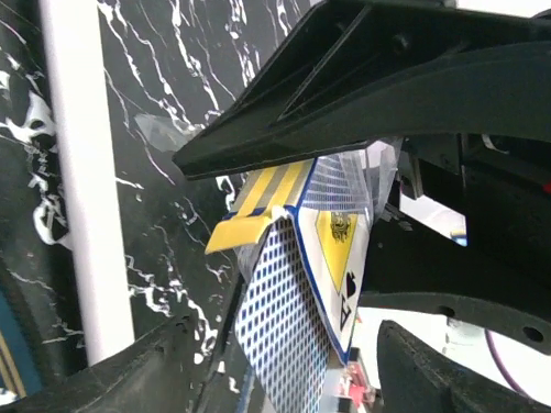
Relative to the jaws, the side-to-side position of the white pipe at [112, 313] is 9.4 cm left.
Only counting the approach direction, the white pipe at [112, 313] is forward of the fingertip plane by 6.4 cm.
